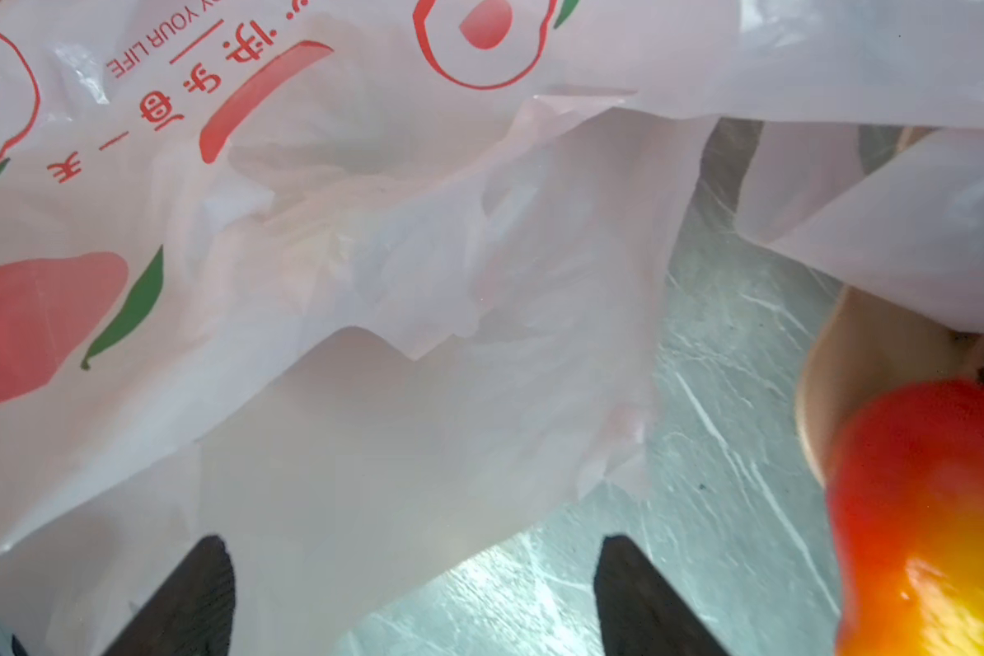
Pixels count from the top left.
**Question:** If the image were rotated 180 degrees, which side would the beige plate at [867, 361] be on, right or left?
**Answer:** Left.

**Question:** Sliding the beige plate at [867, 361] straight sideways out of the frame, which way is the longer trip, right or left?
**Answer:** Left.

